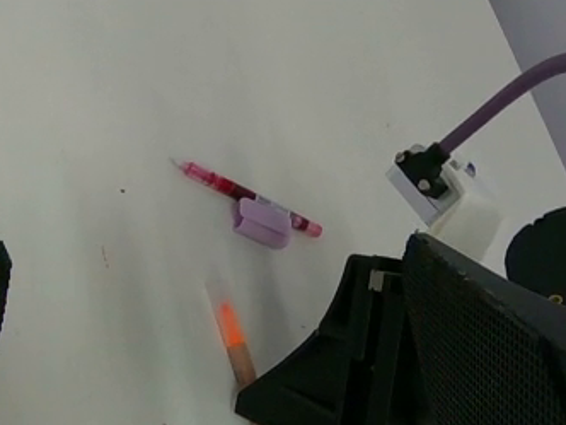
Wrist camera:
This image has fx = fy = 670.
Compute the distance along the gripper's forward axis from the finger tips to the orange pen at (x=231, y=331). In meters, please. 0.097 m
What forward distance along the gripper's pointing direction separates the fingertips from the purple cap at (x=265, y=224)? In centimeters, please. 16.9 cm
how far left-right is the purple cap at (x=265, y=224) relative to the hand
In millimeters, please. Right 38 mm
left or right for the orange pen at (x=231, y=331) Right
